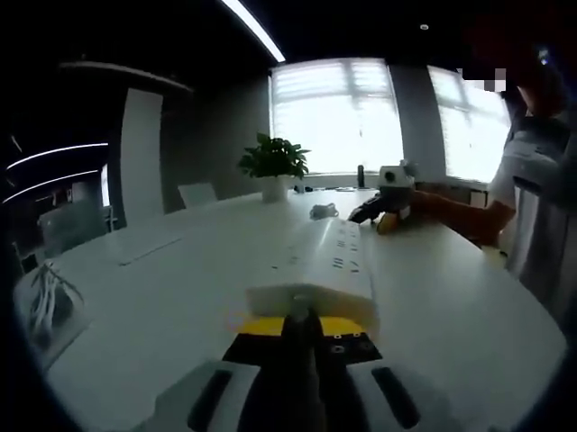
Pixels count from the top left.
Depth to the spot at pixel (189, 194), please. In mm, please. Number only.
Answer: 1309
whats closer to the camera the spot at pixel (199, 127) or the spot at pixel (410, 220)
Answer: spot at pixel (410, 220)
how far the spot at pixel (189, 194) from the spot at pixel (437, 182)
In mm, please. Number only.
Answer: 2763
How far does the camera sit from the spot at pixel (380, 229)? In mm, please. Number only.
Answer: 305
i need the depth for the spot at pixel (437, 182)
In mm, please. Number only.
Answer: 1943
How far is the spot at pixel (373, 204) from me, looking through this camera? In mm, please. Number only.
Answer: 382
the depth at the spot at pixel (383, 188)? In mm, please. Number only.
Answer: 389
